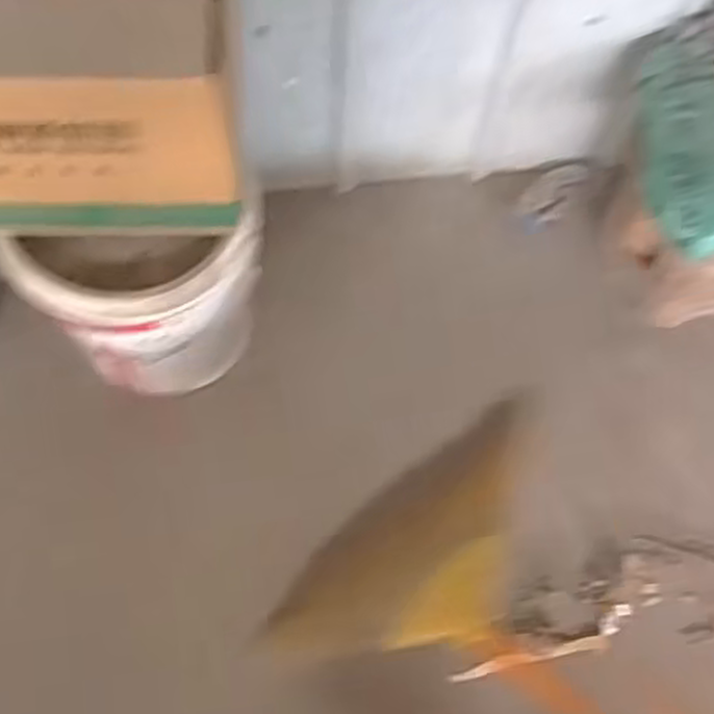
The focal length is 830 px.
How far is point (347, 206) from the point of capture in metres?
1.542

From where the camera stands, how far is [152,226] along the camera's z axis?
3.311 feet

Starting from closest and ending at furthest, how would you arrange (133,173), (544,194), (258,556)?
(133,173)
(258,556)
(544,194)

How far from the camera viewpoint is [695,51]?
1216 millimetres

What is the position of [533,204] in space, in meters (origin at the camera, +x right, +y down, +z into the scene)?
(0.303, -0.253, 1.477)

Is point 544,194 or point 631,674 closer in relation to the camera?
point 631,674

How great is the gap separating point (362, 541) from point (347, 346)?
335 millimetres

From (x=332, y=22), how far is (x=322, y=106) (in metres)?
0.166

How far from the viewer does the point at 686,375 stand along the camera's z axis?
4.358 ft

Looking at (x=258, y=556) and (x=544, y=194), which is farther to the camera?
(x=544, y=194)

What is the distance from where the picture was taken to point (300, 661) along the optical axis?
1.272m

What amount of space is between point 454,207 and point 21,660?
3.351 feet

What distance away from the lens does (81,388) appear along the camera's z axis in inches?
49.61

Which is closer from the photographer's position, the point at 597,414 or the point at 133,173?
the point at 133,173

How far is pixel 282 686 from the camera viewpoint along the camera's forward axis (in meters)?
1.253

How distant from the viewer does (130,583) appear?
1243mm

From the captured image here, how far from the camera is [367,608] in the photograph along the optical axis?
1.307 meters

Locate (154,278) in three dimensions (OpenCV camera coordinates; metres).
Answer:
(-0.248, -0.090, 1.034)

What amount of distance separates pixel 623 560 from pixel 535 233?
566mm

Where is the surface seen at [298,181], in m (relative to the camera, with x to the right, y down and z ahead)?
(-0.094, -0.269, 1.360)

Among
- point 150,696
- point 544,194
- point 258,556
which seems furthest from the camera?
point 544,194

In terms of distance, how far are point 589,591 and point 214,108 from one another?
0.867 metres

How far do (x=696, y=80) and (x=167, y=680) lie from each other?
3.708ft
